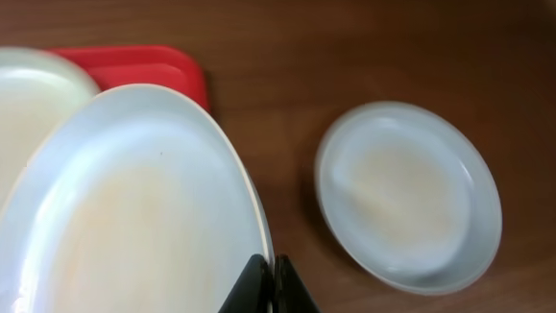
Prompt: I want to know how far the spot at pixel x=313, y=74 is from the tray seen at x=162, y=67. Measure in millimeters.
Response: about 166 mm

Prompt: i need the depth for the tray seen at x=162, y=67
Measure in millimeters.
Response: about 325 mm

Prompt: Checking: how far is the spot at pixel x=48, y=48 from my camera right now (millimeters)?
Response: about 317 mm

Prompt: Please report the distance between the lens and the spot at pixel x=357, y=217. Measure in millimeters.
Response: about 296 mm

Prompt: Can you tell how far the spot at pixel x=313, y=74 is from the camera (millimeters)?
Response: about 358 mm

